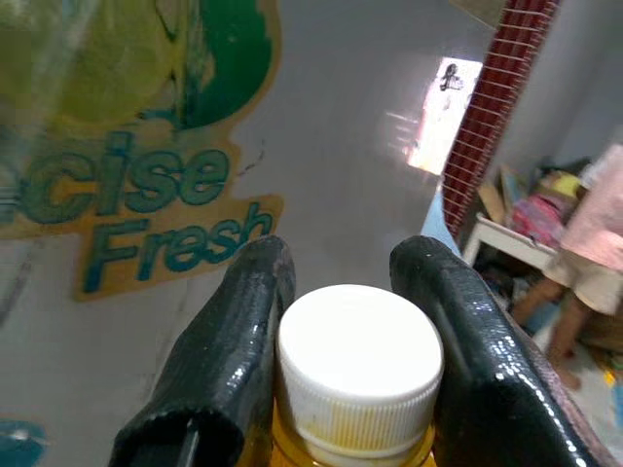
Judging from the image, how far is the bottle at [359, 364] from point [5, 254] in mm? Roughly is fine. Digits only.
159
